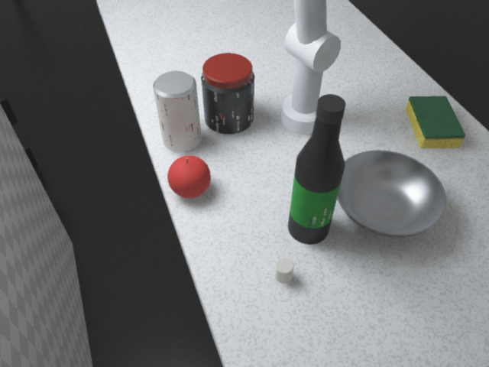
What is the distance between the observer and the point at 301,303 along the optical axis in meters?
0.586

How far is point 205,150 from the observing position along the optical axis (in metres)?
0.766

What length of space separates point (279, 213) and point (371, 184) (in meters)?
0.156

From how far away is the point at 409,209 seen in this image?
679 mm

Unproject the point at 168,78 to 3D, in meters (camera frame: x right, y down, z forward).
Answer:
(-0.116, -0.161, 0.695)

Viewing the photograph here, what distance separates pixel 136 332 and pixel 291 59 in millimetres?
1063

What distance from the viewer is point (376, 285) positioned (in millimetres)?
603

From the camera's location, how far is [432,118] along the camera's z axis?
77.5 centimetres

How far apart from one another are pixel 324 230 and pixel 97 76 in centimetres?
213.5

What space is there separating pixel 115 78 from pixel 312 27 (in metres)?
1.989

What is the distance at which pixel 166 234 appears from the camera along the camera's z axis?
1.784 m

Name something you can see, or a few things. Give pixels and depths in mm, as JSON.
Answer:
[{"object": "cylinder", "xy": [283, 270], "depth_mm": 586}, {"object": "bottle", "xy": [318, 174], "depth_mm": 536}]

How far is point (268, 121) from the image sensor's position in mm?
813

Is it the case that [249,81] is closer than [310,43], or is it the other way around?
[310,43]

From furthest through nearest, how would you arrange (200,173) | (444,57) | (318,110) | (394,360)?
(444,57) → (200,173) → (394,360) → (318,110)

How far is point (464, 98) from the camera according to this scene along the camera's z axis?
2.336 metres

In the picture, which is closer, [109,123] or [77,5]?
[109,123]

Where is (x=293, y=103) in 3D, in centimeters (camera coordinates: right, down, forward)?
(8.3, -13.6, 77.6)
